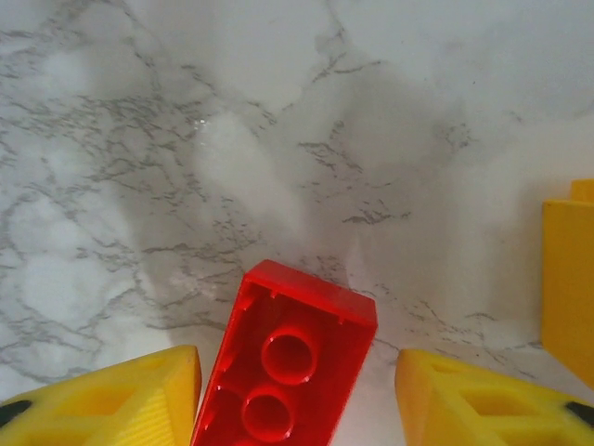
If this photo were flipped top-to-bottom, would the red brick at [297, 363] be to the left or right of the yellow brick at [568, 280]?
left

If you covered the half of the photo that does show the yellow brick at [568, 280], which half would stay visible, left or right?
left

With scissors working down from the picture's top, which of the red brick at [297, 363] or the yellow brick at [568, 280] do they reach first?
the yellow brick

